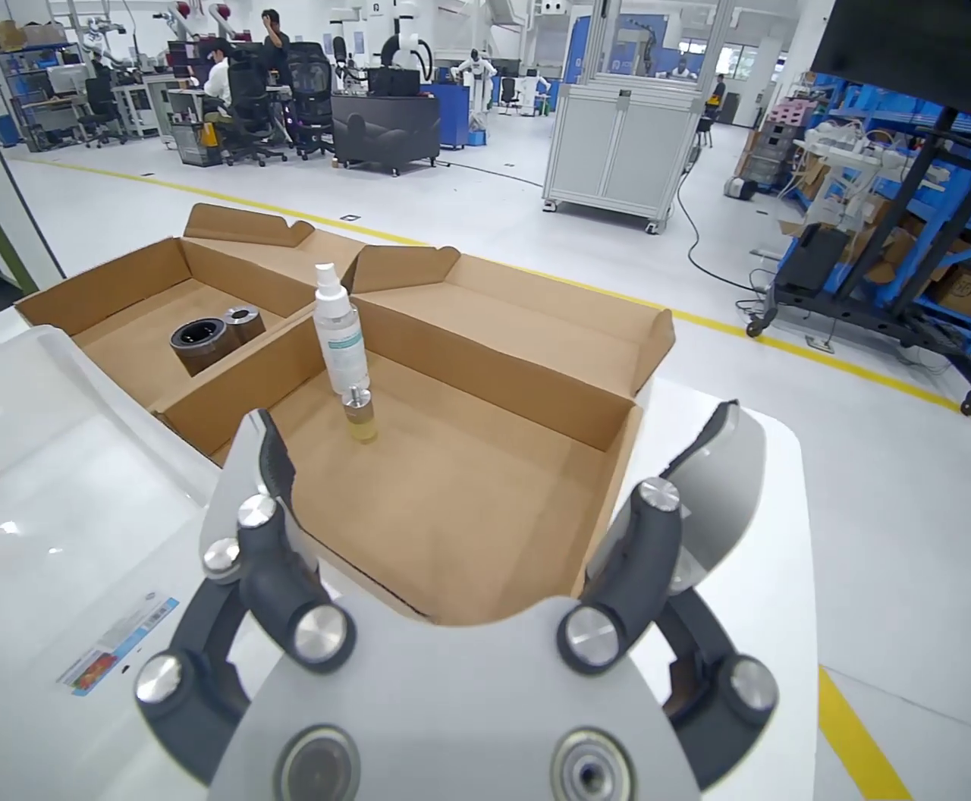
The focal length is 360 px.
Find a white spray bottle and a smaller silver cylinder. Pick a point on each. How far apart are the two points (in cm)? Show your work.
White spray bottle: at (338, 334), depth ≈ 32.8 cm
Smaller silver cylinder: at (243, 322), depth ≈ 39.2 cm
Gap across the image ≈ 13.0 cm
Depth gap = 39.2 − 32.8 = 6.4 cm
Total distance = √(gap across the image² + depth gap²) = √(13.0² + 6.4²) = 14.5 cm
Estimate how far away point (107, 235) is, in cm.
224.0
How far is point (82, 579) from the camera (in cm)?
24.8
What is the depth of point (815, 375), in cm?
153.2
